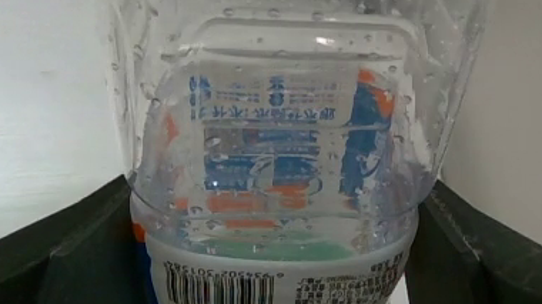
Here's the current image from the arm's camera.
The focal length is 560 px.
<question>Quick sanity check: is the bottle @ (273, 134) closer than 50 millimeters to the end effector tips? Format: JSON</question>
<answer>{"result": true}</answer>
